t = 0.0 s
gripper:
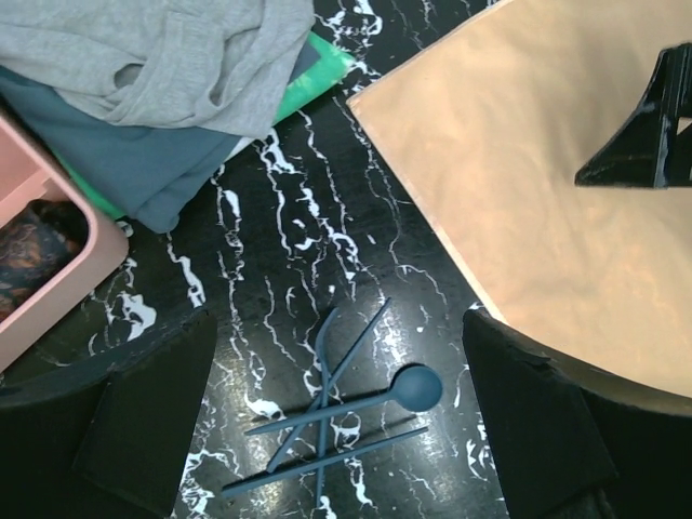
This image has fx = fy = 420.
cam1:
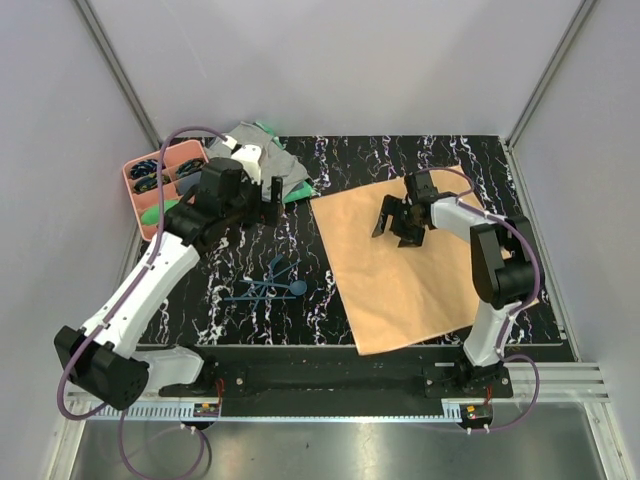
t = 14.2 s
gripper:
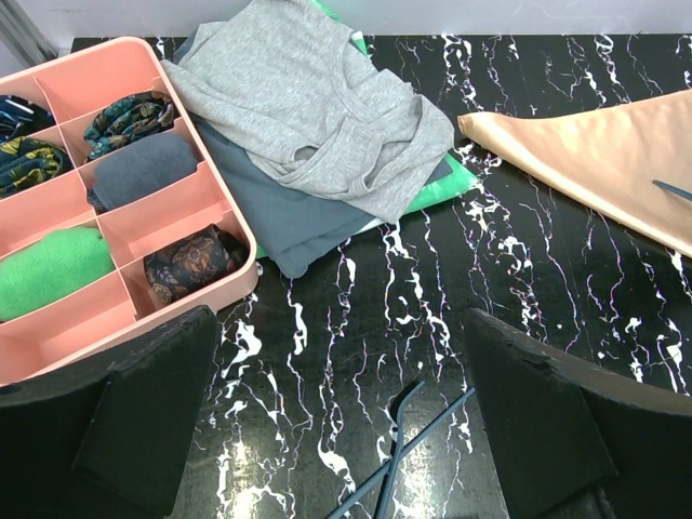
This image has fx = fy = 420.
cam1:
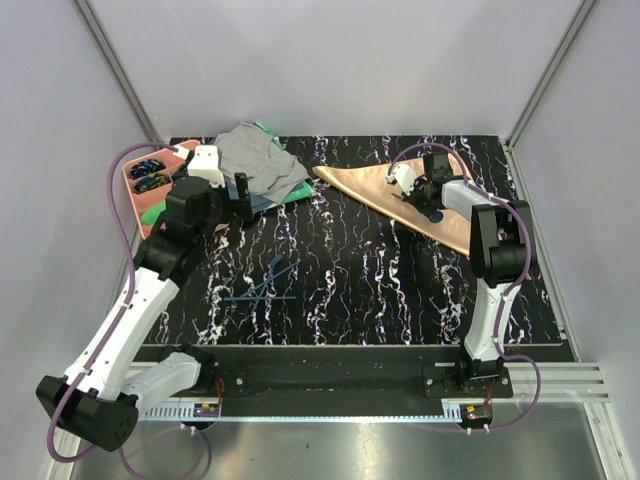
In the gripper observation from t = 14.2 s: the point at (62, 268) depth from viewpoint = 35.4 cm
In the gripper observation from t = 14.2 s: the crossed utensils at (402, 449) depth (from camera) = 39.1 cm
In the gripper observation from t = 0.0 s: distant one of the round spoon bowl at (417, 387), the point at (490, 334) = the round spoon bowl at (417, 387)
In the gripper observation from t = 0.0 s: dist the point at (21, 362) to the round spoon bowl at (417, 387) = 34.8 cm
